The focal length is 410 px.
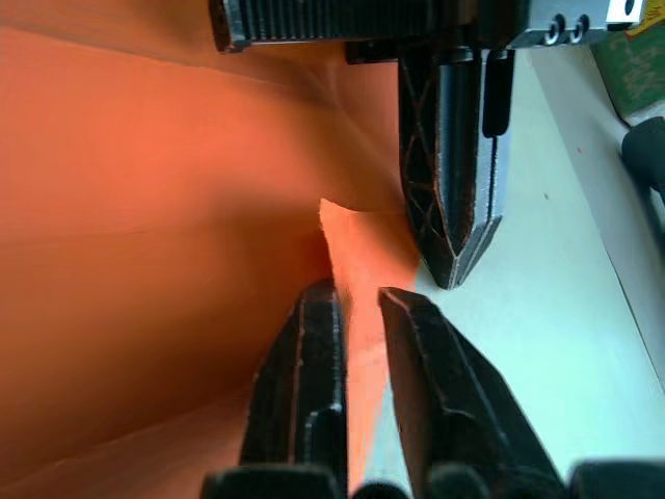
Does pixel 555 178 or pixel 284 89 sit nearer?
pixel 284 89

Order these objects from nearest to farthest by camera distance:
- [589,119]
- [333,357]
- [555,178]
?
[333,357] < [555,178] < [589,119]

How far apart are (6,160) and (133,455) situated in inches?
2.36

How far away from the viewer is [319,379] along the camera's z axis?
6.2 centimetres

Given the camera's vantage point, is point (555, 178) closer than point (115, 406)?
No

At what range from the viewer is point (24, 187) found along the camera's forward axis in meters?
0.077

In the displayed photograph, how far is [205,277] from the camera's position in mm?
92

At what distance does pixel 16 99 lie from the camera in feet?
0.265

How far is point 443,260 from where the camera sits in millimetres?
129

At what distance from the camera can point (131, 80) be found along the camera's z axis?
0.097 m

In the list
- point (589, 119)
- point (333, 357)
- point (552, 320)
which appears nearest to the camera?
point (333, 357)

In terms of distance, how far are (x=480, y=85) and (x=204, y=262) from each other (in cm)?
8.1

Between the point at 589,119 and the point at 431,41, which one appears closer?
the point at 431,41

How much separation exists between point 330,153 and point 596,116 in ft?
0.982

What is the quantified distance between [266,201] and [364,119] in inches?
2.41

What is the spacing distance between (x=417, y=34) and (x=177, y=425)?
0.340 ft

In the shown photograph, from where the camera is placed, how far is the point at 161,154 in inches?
3.77

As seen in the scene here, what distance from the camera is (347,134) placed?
14.1 centimetres

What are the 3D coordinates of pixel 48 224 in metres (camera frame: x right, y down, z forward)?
(-0.055, -0.004, 0.077)

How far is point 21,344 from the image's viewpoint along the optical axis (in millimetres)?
69

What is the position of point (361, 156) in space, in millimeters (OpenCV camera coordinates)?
(10, -31, 142)

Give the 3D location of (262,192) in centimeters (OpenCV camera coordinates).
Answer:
(-1.9, -1.4, 11.0)

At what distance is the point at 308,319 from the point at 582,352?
160 mm
